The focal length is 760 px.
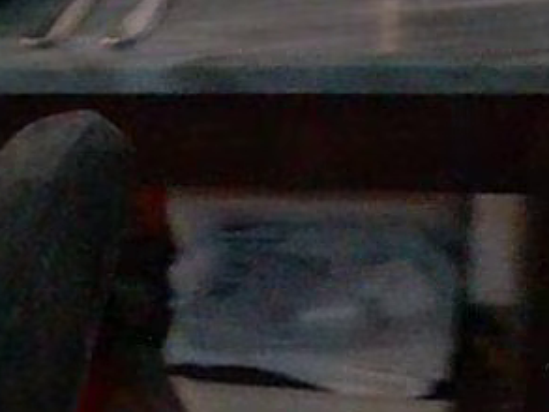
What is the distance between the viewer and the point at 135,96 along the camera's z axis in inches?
14.55

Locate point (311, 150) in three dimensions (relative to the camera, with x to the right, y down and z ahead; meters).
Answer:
(0.018, -0.028, 0.371)

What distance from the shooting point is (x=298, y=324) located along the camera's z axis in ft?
2.838

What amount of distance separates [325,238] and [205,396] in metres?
0.244

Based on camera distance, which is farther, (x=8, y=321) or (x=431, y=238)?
(x=431, y=238)

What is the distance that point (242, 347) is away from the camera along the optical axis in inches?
33.55

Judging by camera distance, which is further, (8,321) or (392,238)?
(392,238)

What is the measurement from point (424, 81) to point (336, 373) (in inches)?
20.82

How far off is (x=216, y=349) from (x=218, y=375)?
0.094 ft

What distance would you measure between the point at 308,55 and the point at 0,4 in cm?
21.4

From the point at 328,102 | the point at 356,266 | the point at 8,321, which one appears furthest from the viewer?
the point at 356,266

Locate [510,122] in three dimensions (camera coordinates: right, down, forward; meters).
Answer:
(0.106, -0.038, 0.333)

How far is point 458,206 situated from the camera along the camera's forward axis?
3.165 ft

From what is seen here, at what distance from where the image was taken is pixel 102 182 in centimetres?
9.1

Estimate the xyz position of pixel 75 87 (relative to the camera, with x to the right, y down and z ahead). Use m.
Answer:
(-0.098, -0.060, 0.375)

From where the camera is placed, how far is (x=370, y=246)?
951mm

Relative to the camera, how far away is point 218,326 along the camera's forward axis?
0.882 meters

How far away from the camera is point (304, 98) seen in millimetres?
349

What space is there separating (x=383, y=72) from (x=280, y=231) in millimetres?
672

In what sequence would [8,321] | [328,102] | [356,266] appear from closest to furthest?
[8,321] < [328,102] < [356,266]

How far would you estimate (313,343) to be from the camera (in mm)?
841

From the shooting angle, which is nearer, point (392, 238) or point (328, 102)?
point (328, 102)

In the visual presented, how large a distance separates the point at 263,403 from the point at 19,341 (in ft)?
2.632
